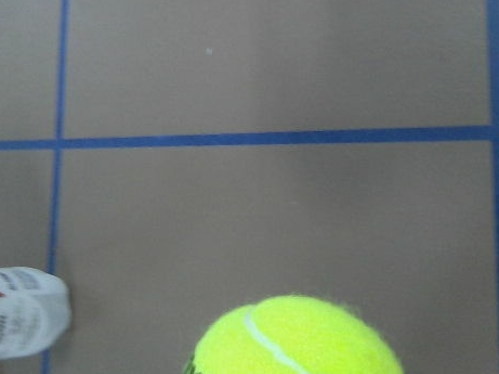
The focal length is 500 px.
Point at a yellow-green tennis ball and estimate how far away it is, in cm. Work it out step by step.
Position in the image: (284, 352)
Endpoints: (194, 353), (393, 353)
Apparent size = 393 - 194 = 199 px
Real size ≈ 5.5 cm
Distance = focal length * real size / apparent size = 500 * 5.5 / 199 = 13.8 cm
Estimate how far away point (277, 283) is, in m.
0.383
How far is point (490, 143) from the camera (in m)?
0.332
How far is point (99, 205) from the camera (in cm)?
46.1
